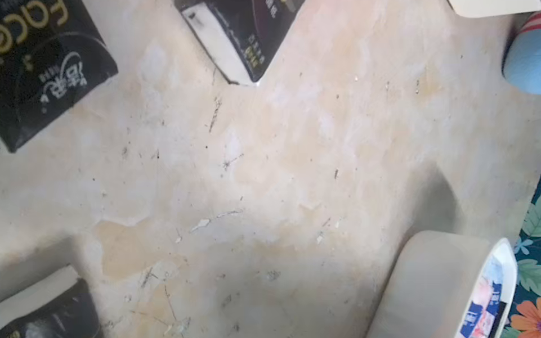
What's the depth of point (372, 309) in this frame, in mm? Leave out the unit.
390

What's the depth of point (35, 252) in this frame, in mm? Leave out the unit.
130

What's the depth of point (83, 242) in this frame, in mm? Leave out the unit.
146

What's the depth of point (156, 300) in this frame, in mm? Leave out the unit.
183

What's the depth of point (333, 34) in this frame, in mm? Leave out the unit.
264

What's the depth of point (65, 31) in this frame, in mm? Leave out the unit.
107

